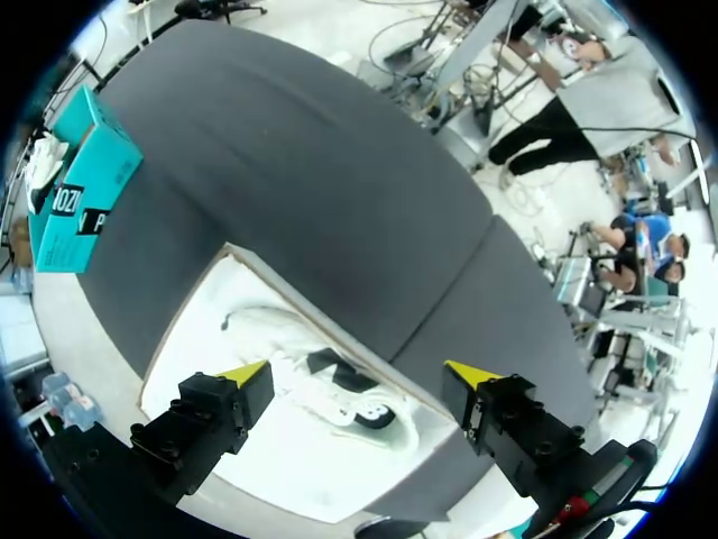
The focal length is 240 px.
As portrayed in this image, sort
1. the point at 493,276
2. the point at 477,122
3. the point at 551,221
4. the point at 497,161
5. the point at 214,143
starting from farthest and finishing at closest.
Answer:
the point at 551,221 → the point at 497,161 → the point at 477,122 → the point at 493,276 → the point at 214,143

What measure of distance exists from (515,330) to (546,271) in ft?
4.633

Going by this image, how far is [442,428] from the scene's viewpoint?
0.276 m

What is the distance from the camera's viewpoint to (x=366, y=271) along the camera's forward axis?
0.346 metres

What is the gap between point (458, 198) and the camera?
14.89 inches

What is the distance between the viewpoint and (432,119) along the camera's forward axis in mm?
986

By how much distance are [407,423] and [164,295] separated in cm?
40.8

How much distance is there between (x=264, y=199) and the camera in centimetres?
31.7

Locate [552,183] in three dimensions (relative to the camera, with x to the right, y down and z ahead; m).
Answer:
(1.645, -0.796, 1.420)

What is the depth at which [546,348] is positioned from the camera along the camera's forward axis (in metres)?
0.432

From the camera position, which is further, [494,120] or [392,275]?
[494,120]

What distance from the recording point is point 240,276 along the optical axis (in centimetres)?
30.4

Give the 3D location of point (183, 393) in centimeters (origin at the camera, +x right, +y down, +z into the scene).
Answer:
(-6.9, 4.6, 6.4)

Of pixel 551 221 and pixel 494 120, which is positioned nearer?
pixel 494 120

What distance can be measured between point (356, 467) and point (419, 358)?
7.98 inches

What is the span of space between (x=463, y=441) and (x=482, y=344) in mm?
232

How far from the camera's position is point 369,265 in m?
0.347

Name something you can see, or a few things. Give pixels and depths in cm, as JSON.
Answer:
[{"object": "sneaker", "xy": [338, 387], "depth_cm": 25.0}]
